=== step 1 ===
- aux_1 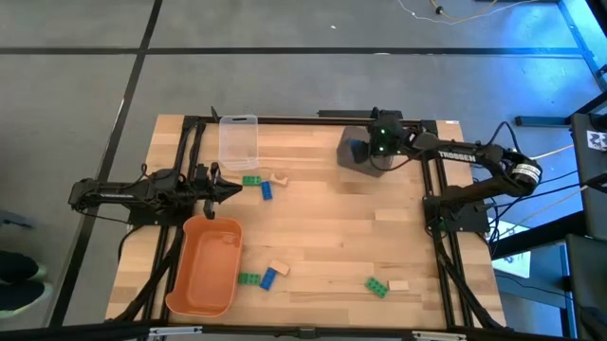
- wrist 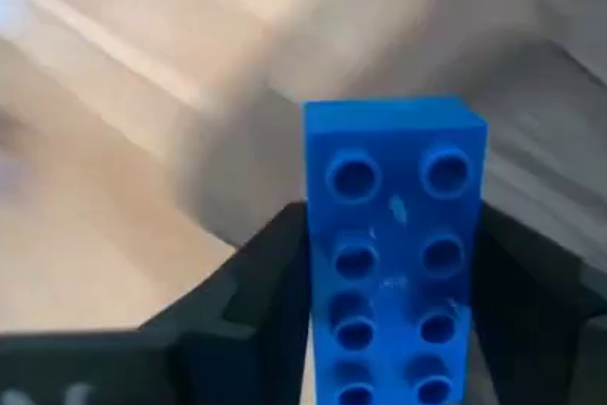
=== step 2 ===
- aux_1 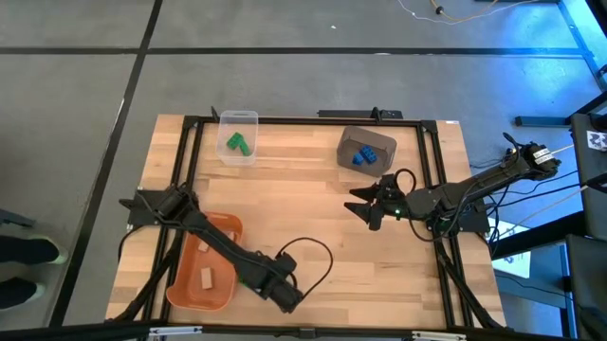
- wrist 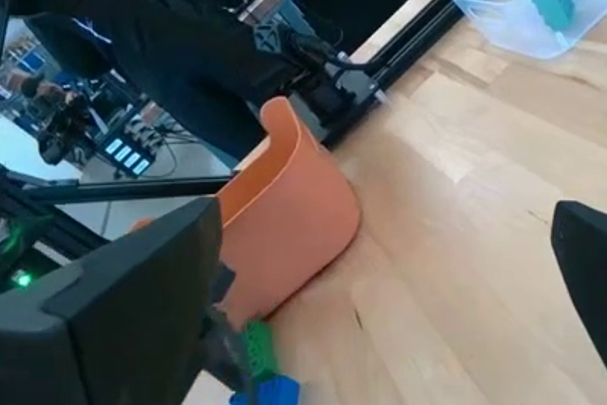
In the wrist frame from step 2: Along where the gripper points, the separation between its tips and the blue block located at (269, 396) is 8 inches.
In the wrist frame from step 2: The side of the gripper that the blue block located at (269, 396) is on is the left.
